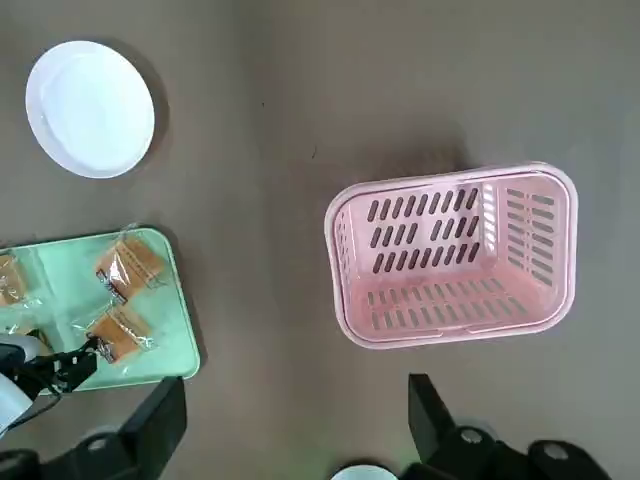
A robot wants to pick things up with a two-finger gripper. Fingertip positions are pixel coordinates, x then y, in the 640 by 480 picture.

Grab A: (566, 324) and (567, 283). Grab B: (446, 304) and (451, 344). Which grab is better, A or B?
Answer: B

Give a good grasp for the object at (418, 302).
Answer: [[427, 155], [434, 200]]

